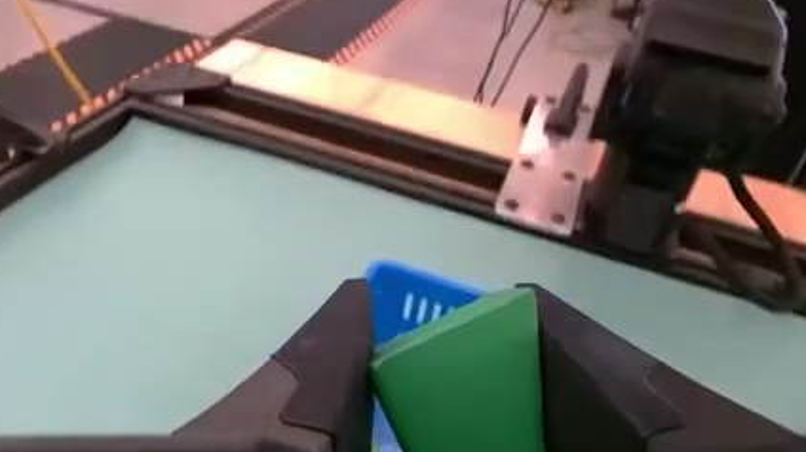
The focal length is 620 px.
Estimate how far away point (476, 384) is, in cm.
8.3
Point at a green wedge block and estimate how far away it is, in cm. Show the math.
Location: (455, 371)
Edge pixels: (394, 429), (540, 418)
Size in the image = √((540 - 394)² + (429 - 418)²) = 146 px
Physical size ≈ 2.0 cm
Depth = focal length × physical size / size in the image = 620 × 2.0 / 146 = 8.5 cm
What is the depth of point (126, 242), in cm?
35.6
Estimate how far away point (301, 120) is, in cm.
46.6
